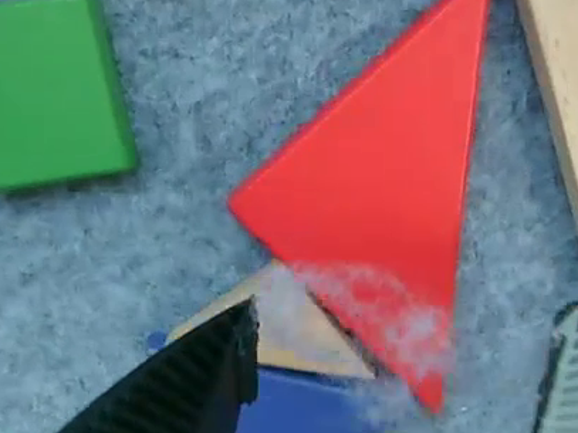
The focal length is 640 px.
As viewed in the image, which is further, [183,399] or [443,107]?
[443,107]

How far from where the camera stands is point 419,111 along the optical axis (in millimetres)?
123

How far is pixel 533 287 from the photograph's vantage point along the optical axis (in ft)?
0.468

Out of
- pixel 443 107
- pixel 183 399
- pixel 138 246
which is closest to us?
pixel 183 399

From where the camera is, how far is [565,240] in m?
0.139

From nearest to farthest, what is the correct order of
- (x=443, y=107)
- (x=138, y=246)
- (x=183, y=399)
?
(x=183, y=399) → (x=443, y=107) → (x=138, y=246)

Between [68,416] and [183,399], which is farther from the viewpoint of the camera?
[68,416]

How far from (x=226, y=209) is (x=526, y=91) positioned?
6.6 centimetres

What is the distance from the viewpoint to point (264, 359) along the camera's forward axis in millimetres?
141

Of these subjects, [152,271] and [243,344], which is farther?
[152,271]

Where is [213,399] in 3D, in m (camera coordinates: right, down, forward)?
(-0.012, 0.029, 0.101)

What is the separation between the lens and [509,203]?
13.6cm

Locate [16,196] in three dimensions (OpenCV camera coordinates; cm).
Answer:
(-6.0, -0.4, 14.1)

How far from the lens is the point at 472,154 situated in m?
0.133

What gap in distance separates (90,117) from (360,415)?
0.087 m

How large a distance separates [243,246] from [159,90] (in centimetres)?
3.8

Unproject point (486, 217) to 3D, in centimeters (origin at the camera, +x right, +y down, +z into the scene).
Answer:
(4.2, 0.0, 13.7)

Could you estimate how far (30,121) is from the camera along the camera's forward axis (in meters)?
0.126

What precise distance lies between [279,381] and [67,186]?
0.063m

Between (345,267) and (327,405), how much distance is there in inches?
1.33

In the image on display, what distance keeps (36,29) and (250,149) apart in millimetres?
47

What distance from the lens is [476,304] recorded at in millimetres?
145

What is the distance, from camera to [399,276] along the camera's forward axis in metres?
0.134
